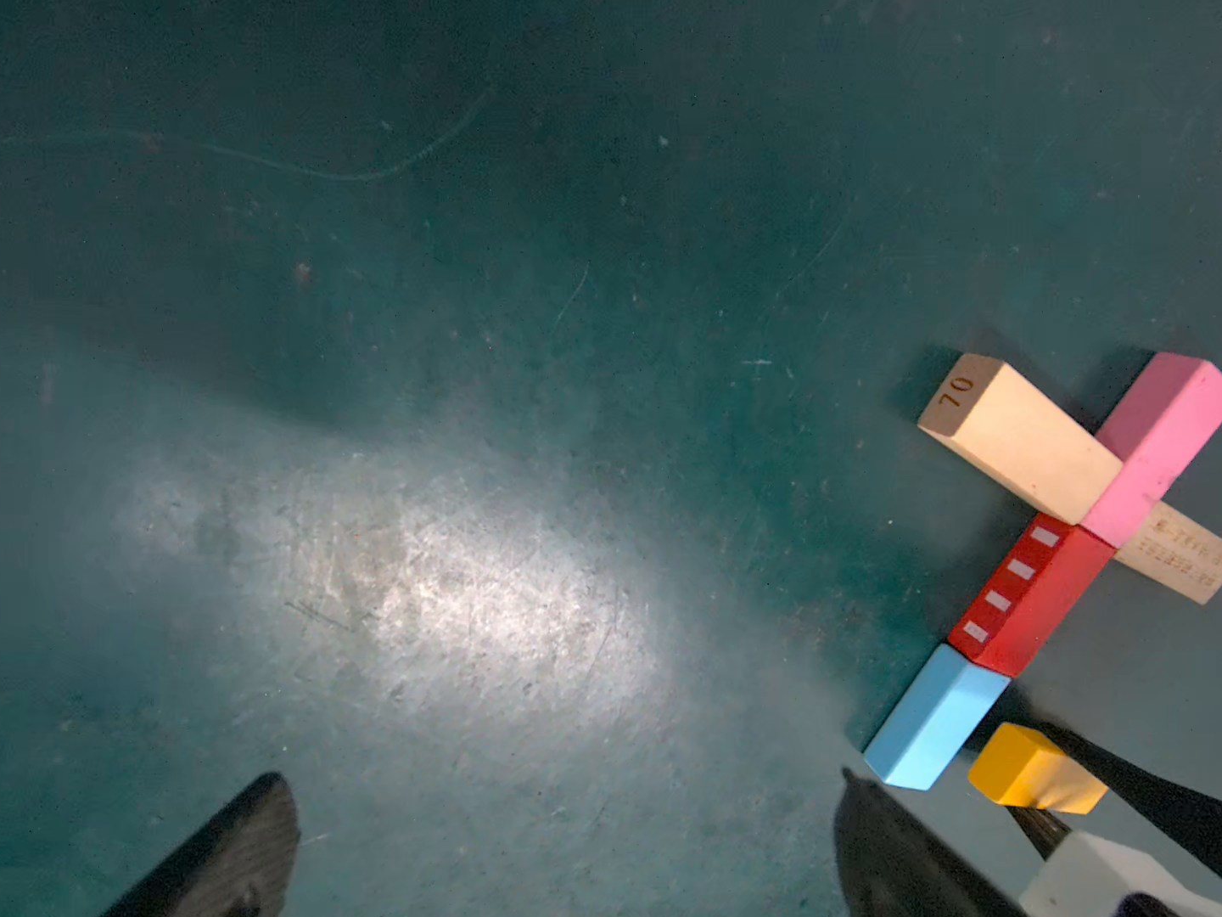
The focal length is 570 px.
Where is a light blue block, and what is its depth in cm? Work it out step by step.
Position in the image: (953, 693)
Opposite edges: (902, 698), (963, 742)
Size in pixels = sqrt((963 - 902)^2 + (742 - 698)^2) = 75 px
Actual size ≈ 2.9 cm
Distance from the camera = focal length * actual size / size in pixels = 570 * 2.9 / 75 = 22.0 cm
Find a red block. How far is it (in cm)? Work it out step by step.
Position in the image: (1055, 562)
Opposite edges: (997, 571), (1062, 618)
Size in pixels = sqrt((1062 - 997)^2 + (618 - 571)^2) = 80 px
Actual size ≈ 2.9 cm
Distance from the camera = focal length * actual size / size in pixels = 570 * 2.9 / 80 = 20.7 cm
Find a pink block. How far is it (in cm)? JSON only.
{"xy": [1179, 399], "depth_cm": 18.2}
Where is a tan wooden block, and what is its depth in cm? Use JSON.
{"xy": [987, 413], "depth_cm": 16.6}
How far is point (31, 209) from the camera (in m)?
0.109
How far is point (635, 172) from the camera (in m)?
0.132
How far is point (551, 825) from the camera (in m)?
0.207
